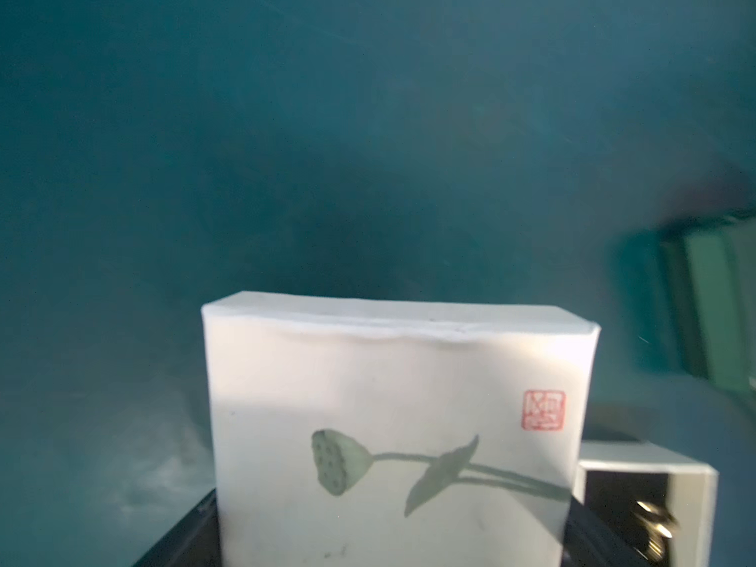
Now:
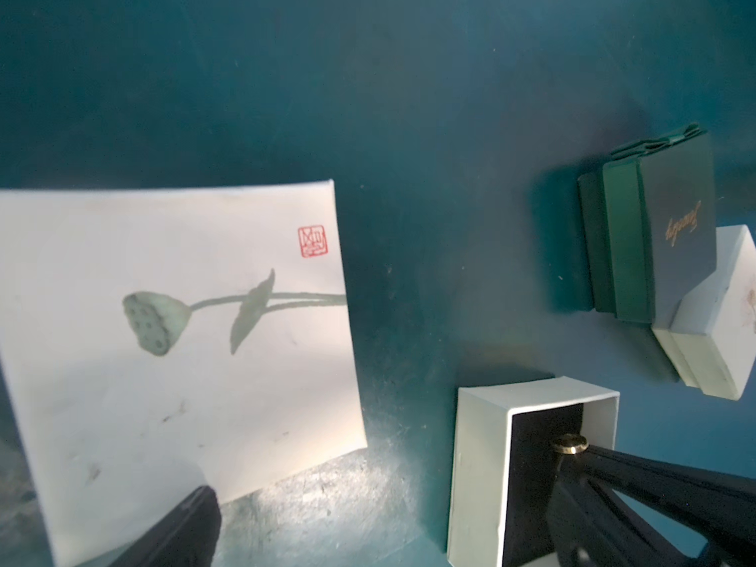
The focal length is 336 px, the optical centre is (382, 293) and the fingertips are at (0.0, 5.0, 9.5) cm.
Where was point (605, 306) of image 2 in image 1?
[700, 373]
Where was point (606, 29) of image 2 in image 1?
[690, 102]
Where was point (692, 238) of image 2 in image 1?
out of view
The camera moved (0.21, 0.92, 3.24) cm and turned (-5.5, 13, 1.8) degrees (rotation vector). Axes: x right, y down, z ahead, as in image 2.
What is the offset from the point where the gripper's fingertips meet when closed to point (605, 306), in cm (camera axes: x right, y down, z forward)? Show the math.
Match in image 1: (700, 373)
Lens distortion: small
Without the rotation = (700, 373) rotated by (5.5, -13, -1.8) degrees = (577, 322)
Parallax in x = 577 − 605 = -28 px
Pixels from centre = 577 − 382 = 195 px
Depth = (focal length × move right − pixels from centre × move ahead) ÷ parallax = (336 × 0.21 − 195 × 3.24) ÷ (-28) = (70.56 − 631.8) ÷ (-28) = -561.24 ÷ (-28) = 20.0 cm
Right of the camera = (x − centre x) × depth ÷ focal length = (605 − 382) × 20.0 ÷ 336 = 13.3 cm
Down from the camera = (y − centre y) × depth ÷ focal length = (306 − 293) × 20.0 ÷ 336 = 0.8 cm
From the fingertips = (right, down, depth) − fingertips = (13.3, 0.8, 20.0) − (0.0, 5.0, 9.5) = (13.3, -4.2, 10.5) cm
If I closed now, would that point be between the fingertips? no
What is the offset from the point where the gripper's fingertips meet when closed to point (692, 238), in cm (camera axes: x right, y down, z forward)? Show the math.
Match in image 1: out of view, so can't triangulate
Depth ≈ 19.6 cm
Right of the camera ≈ 18.2 cm
Down from the camera ≈ -3.1 cm
From the fingertips = (right, down, depth) − fingertips = (18.2, -3.1, 19.6) − (0.0, 5.0, 9.5) = (18.2, -8.1, 10.1) cm
If I closed now, would that point be between the fingertips? no
